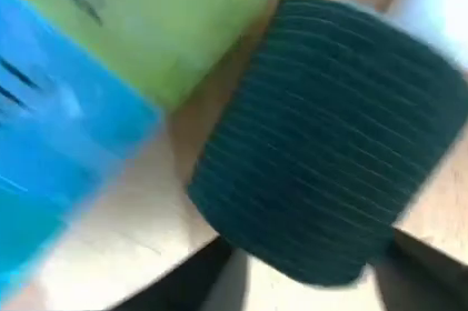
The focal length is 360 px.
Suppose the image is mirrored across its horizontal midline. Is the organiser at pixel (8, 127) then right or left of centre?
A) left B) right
A
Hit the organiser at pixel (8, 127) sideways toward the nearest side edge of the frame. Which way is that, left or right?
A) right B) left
B
